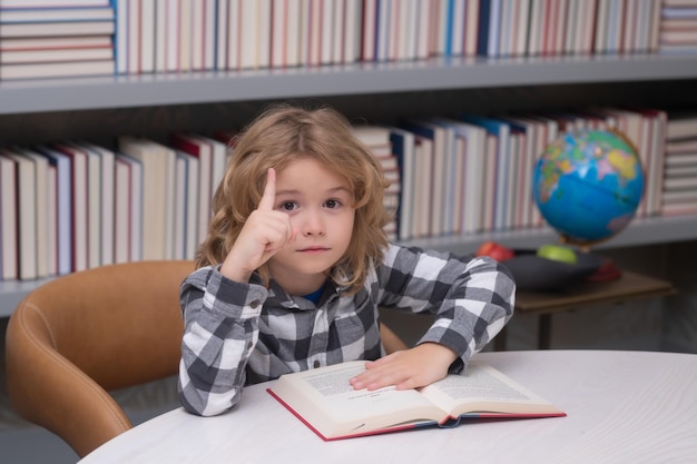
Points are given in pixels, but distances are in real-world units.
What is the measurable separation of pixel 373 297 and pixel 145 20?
90cm

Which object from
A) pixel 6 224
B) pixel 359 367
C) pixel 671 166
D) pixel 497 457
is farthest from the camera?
pixel 671 166

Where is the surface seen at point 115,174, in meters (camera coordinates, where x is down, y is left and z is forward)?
(-0.12, 0.48, 2.21)

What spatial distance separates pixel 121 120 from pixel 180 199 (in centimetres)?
30

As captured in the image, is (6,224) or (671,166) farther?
(671,166)

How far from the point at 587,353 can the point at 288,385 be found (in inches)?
17.8

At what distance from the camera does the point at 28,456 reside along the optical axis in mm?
2473

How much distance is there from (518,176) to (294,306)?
129 cm

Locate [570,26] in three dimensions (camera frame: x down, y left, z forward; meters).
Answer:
(-0.51, -0.54, 2.64)

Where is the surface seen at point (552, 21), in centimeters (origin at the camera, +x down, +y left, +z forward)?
(-51, -50, 262)

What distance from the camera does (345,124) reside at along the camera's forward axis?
1.53 m

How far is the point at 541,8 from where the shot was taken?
2590 mm

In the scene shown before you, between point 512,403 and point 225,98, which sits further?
point 225,98

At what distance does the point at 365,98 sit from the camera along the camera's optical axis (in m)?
2.70

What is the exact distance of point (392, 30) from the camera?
243 cm

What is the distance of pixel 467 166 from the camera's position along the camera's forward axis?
2561 millimetres

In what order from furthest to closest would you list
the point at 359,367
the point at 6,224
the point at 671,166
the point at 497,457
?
the point at 671,166 > the point at 6,224 > the point at 359,367 > the point at 497,457

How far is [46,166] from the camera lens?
2.13 metres

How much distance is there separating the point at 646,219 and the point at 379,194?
1462mm

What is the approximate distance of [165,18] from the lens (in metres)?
2.18

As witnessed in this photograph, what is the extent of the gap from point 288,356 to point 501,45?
1.32 meters

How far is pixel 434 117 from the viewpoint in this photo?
2670mm

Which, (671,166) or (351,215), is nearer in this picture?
(351,215)
